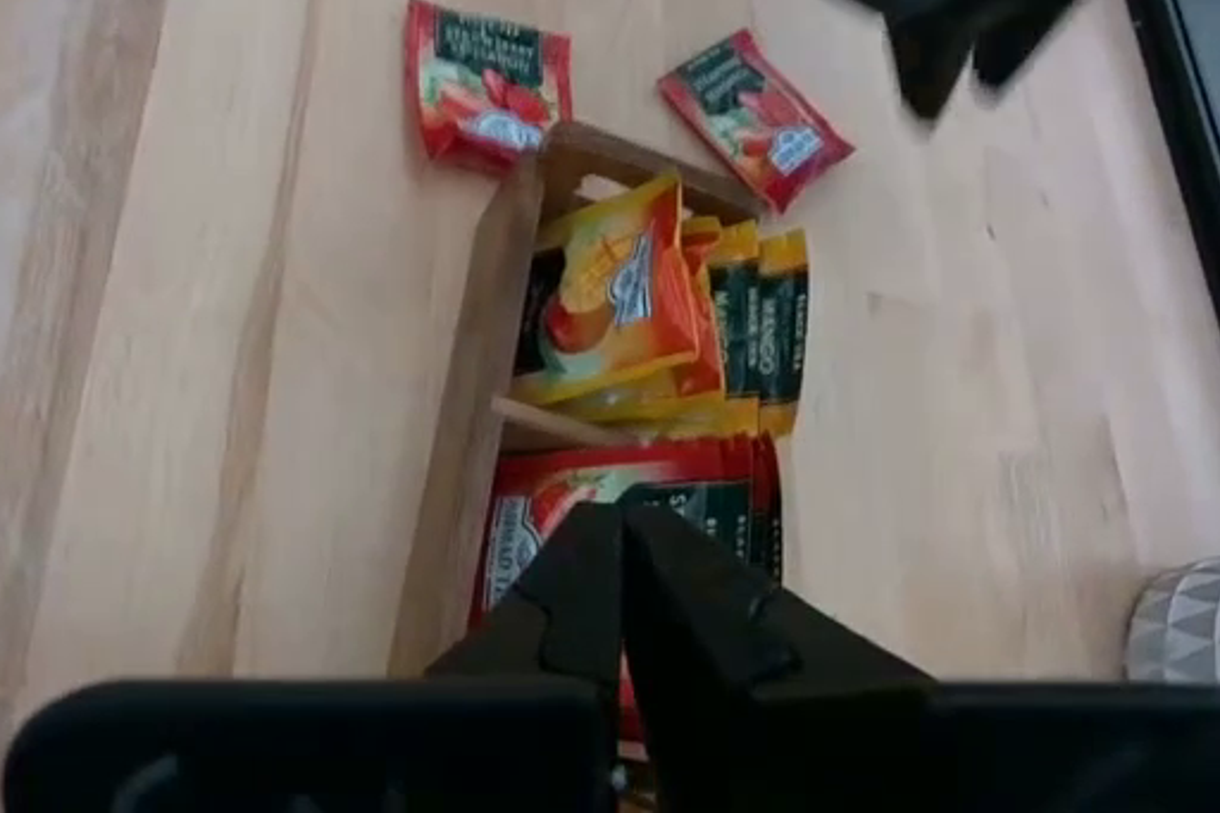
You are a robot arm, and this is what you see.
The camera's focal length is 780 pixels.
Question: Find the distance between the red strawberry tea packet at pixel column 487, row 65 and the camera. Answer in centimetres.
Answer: Roughly 28.5 cm

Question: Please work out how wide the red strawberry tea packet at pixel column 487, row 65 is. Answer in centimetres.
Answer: Roughly 6.3 cm

